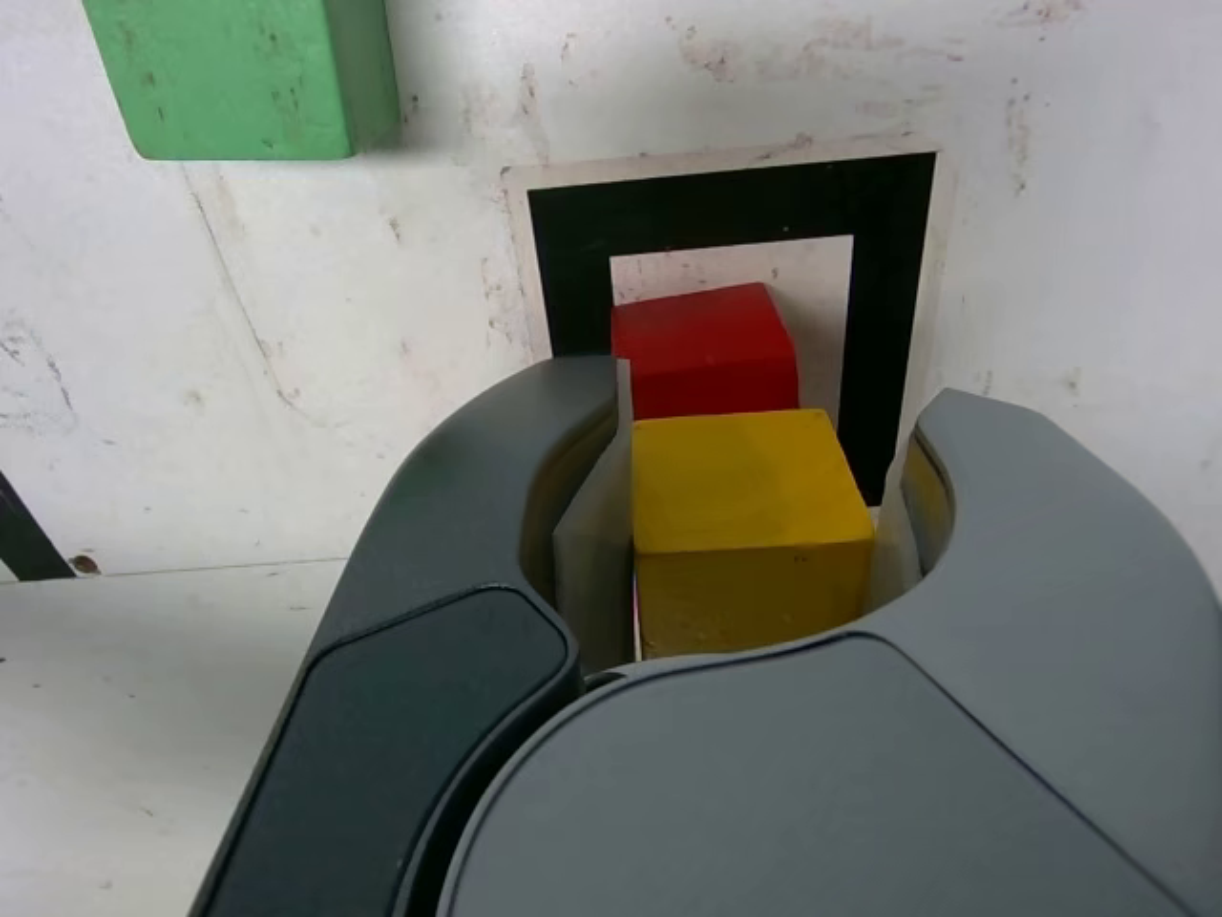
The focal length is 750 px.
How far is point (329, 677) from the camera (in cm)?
6.9
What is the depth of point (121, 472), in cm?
22.4
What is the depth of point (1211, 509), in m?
0.234
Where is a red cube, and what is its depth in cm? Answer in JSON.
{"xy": [701, 350], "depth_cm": 17.1}
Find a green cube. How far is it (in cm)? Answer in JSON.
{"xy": [237, 75], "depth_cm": 13.1}
